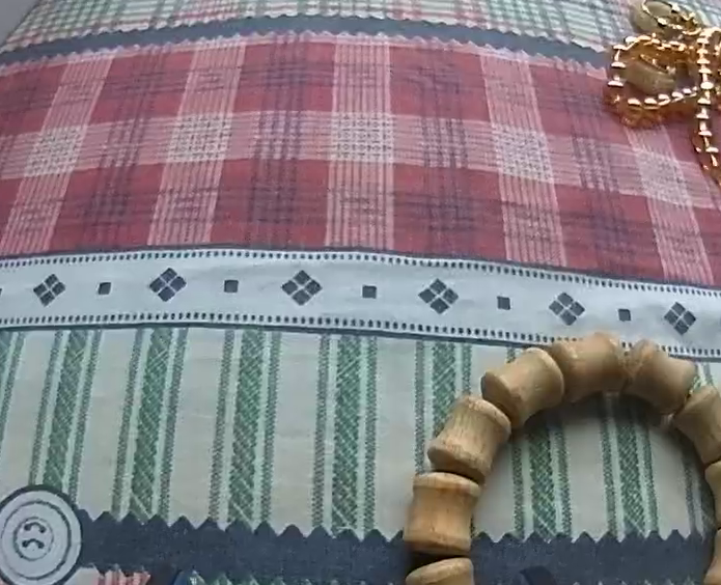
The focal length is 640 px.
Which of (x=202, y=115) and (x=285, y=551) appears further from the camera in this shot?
(x=202, y=115)

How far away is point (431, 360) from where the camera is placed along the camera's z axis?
142mm

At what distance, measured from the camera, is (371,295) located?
5.88 inches

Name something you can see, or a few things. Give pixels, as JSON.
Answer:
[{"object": "gold bead chain", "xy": [715, 100]}]

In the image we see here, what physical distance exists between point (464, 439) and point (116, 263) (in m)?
0.094

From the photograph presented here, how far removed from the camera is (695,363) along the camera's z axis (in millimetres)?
146

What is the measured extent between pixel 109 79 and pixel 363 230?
101 mm

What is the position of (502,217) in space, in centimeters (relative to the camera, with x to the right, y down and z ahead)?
(3.6, -2.0, 16.2)

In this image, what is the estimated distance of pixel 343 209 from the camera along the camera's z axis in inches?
6.36

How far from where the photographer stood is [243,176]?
0.166 meters

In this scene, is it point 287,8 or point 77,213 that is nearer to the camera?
point 77,213

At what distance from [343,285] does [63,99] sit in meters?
0.114

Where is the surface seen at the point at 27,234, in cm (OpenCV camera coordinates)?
(-8.9, -1.9, 15.7)

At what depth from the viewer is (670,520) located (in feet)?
0.411

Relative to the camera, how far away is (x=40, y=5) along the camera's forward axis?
0.700 feet

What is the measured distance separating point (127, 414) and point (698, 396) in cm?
13.0

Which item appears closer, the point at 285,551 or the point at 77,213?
the point at 285,551

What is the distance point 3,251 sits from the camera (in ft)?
0.507
